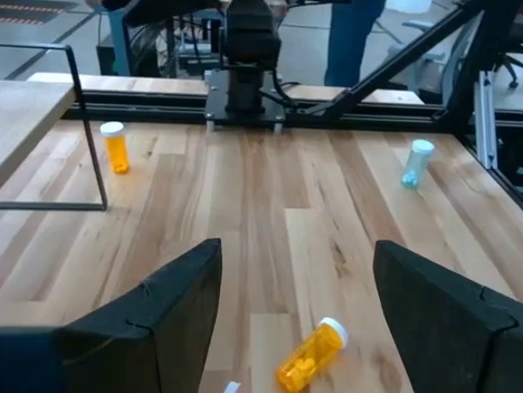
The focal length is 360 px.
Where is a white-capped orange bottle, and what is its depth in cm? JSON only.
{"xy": [310, 358], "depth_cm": 28.3}
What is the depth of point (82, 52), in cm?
285.8
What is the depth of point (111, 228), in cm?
39.1
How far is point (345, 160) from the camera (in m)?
0.54
